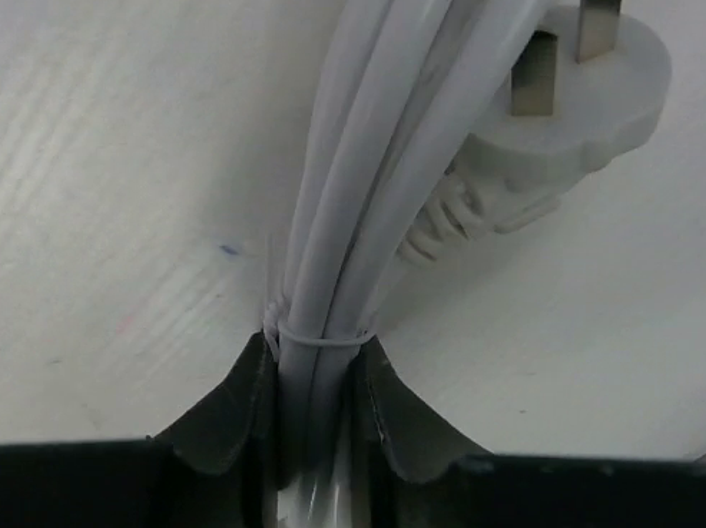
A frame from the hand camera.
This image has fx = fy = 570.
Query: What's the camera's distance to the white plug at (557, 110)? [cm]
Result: 10.0
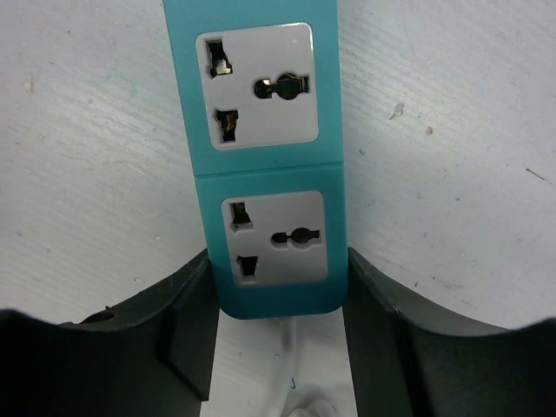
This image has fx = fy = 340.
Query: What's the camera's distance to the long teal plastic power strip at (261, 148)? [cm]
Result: 10.7
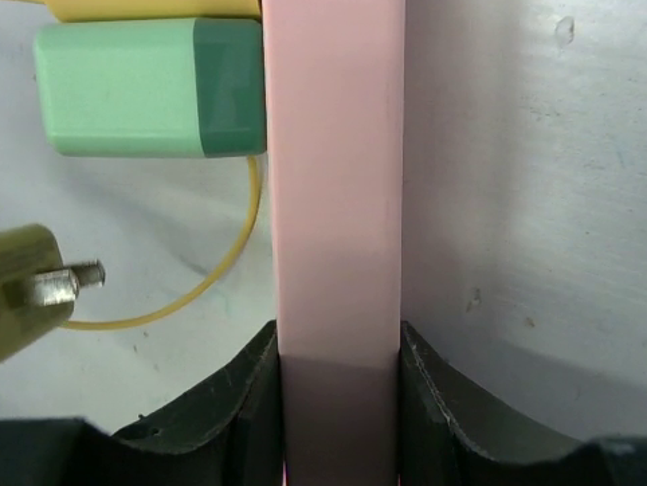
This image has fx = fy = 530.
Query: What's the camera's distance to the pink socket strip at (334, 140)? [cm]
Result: 10.2
